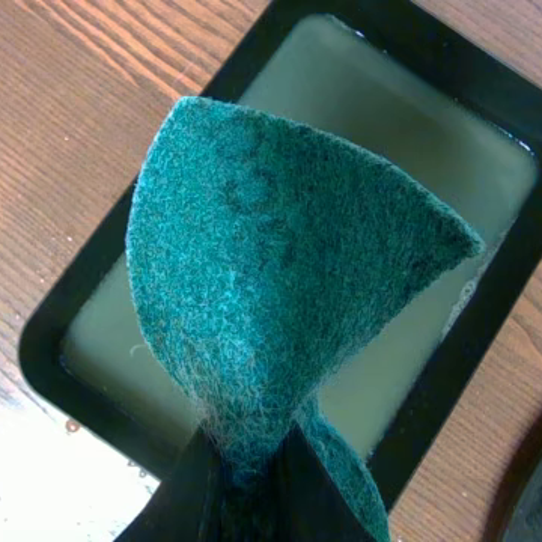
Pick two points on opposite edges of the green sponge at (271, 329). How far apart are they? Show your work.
True span ≈ 6.0 cm
Edge pixels: (228, 463), (334, 136)
Apparent span = √((334 - 228)² + (463 - 136)²) = 344 px
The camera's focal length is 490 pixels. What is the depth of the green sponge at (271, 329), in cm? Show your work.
Distance from the camera = focal length × true span / apparent span = 490 × 6.0 / 344 = 8.5 cm
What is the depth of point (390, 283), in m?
0.084
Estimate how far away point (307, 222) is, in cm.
8.3
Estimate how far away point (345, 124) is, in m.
0.284
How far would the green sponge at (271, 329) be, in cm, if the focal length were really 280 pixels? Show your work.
Distance from the camera = focal length × true span / apparent span = 280 × 6.0 / 344 = 4.9 cm
